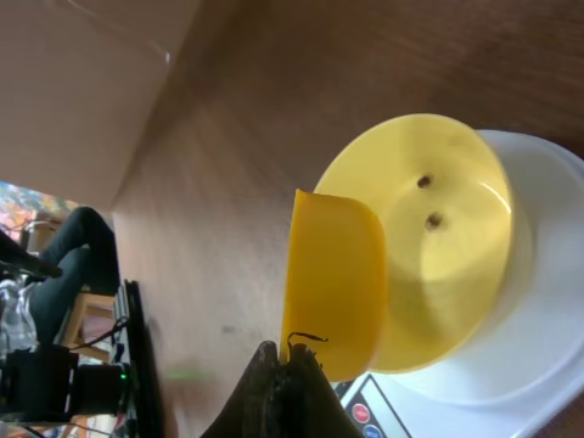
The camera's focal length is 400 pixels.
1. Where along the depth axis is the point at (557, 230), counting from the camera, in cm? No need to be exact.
17
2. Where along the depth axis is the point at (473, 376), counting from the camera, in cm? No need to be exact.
18
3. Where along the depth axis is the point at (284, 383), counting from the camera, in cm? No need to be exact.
8
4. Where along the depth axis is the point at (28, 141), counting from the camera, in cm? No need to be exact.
85
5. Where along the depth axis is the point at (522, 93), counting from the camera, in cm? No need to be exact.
24
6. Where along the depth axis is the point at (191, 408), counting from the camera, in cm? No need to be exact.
44
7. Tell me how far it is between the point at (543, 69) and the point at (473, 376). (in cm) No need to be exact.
18
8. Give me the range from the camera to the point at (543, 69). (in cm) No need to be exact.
23
